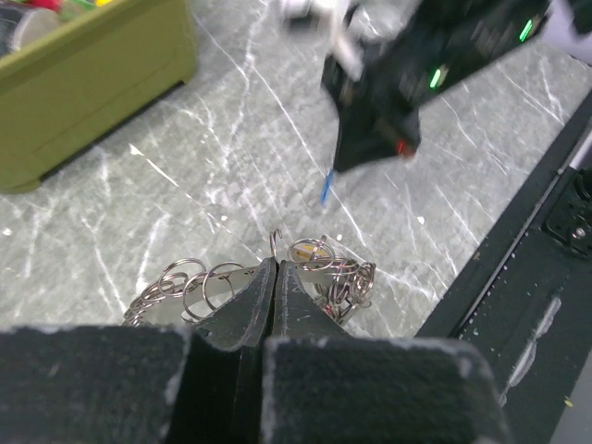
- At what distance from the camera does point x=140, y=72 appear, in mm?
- approx. 450 mm
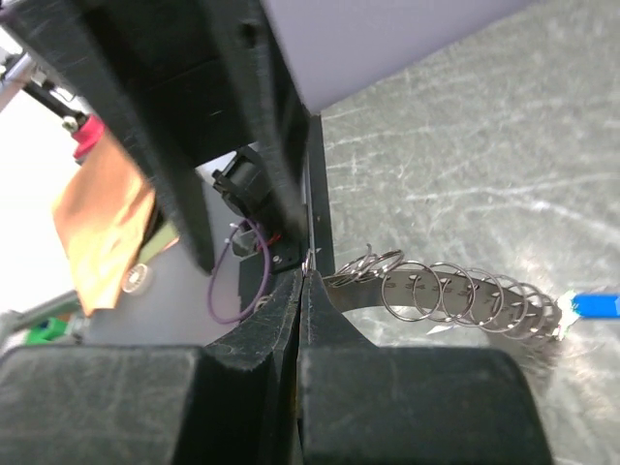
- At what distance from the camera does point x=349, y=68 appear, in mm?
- approx. 738 mm
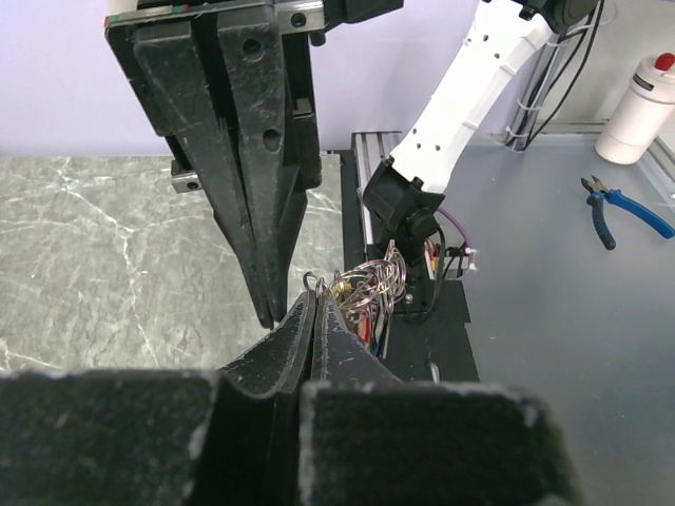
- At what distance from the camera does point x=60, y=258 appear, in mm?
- approx. 586 mm
